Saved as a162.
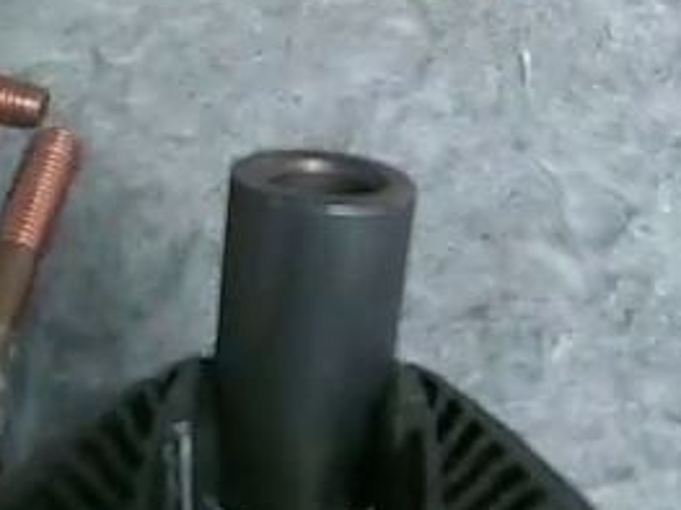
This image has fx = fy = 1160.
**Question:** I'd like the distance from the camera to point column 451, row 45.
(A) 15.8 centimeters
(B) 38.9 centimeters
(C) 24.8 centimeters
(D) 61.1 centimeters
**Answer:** C

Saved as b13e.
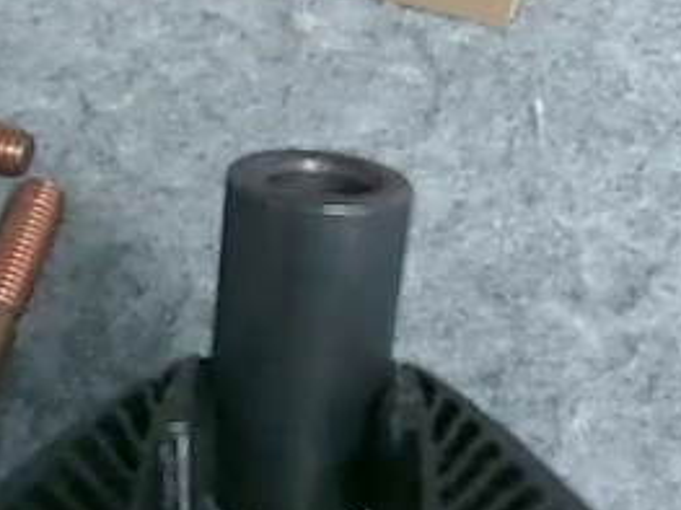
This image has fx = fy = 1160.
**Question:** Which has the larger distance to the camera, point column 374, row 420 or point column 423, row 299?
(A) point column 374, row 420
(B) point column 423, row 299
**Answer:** B

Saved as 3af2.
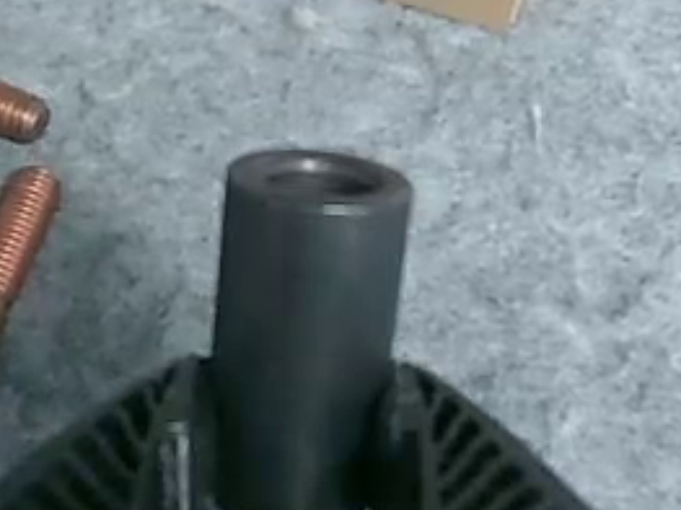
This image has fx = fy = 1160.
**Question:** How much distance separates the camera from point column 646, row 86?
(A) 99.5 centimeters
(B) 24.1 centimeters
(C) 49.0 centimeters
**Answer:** B

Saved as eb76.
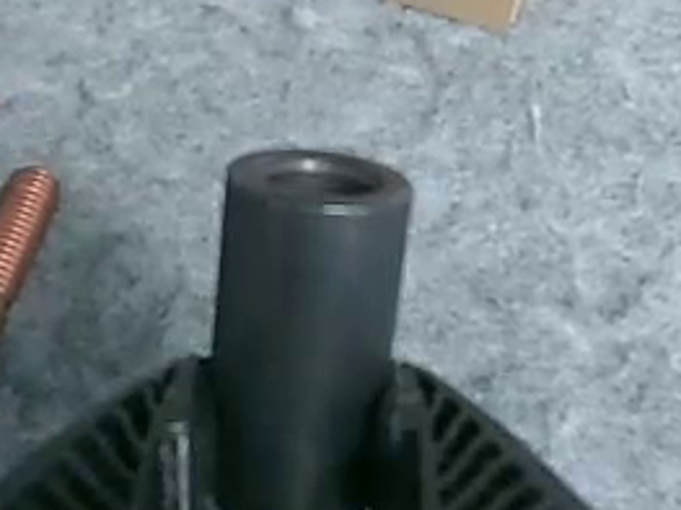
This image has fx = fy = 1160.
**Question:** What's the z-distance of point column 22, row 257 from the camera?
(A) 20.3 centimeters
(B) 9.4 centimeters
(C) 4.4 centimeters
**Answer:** A

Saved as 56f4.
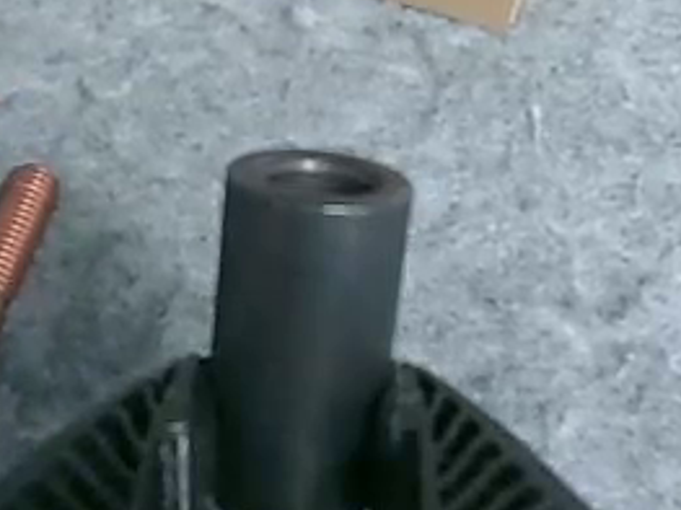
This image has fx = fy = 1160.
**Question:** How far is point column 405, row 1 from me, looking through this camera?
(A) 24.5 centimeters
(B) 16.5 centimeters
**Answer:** A

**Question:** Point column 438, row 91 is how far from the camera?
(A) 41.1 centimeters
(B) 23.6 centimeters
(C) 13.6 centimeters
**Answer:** B

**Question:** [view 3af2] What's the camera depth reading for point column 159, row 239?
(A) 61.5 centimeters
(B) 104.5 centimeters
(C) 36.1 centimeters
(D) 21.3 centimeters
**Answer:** D

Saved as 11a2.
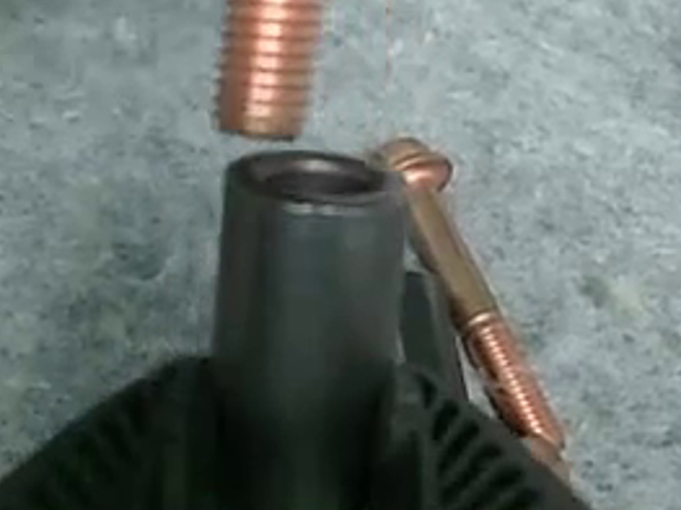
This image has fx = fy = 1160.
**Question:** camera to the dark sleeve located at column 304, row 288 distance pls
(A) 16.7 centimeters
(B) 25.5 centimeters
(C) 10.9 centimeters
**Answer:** C

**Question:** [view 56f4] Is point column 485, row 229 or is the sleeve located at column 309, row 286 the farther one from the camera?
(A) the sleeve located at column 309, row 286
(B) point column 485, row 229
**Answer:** B

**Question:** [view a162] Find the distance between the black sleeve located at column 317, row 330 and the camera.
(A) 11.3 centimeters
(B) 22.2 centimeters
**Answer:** A

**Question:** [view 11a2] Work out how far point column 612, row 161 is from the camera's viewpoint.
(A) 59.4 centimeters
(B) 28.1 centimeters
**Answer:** B

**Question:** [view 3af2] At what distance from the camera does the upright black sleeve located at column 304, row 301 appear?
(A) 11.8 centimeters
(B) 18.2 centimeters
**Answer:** A

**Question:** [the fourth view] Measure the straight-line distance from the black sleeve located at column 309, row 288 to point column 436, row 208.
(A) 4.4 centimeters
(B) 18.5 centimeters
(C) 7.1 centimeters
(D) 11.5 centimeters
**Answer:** D

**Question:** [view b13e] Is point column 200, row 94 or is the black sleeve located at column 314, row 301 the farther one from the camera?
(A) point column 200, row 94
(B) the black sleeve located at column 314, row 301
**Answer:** A

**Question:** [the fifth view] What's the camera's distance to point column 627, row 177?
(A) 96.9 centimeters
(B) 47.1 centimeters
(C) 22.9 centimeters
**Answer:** C

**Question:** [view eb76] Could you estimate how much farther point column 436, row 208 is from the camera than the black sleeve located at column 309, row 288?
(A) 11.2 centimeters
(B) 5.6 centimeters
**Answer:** A

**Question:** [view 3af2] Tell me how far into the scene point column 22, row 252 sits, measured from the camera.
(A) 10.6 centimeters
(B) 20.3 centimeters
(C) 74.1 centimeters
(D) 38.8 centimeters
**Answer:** B

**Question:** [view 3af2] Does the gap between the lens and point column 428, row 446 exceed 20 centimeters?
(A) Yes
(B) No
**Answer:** B

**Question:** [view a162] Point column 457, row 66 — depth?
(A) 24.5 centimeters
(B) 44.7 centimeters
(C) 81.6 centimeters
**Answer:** A

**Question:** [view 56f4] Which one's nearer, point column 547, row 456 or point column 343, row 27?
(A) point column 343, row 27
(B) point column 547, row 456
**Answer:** B

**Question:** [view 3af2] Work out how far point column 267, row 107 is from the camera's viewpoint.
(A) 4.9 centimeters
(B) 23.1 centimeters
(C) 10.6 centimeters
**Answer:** B

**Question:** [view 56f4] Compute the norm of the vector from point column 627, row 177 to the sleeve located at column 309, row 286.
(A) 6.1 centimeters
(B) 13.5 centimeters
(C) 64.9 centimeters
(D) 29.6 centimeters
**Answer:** B

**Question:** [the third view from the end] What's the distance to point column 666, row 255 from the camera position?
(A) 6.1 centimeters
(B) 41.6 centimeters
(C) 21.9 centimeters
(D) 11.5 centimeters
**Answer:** C

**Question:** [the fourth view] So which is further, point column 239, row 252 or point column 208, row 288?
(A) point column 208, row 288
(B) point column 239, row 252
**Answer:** A

